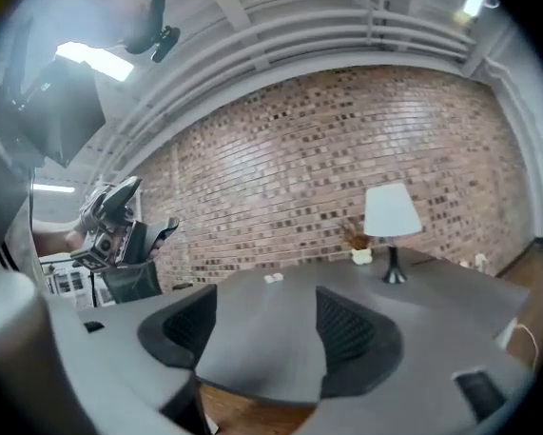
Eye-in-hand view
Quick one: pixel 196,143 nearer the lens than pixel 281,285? no
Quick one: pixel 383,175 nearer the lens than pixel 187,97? yes
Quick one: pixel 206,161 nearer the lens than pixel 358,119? no
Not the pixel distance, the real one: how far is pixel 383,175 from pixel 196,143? Roughly 178.3cm in a straight line.
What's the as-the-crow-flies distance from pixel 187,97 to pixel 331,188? approx 172.7cm
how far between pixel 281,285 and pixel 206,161 About 130.5cm, straight-line.
